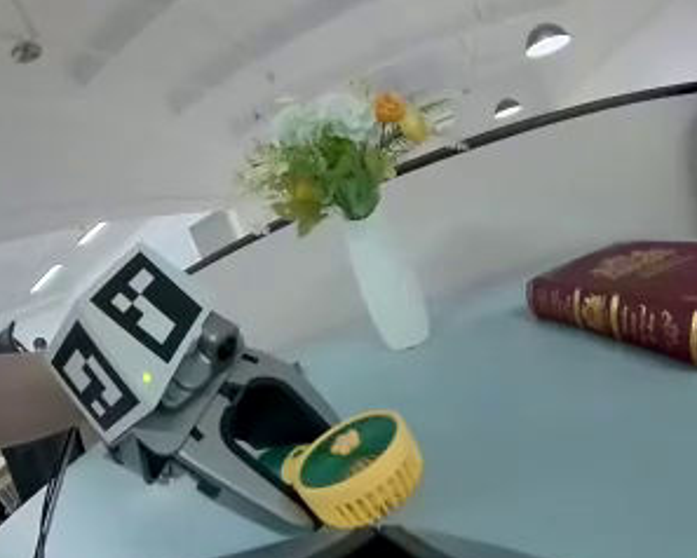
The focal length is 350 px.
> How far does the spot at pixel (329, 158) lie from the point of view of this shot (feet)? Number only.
1.2
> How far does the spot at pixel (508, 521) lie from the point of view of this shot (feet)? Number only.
0.5
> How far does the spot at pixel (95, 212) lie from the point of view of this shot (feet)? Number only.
10.6
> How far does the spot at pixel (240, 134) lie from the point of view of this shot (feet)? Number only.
16.1
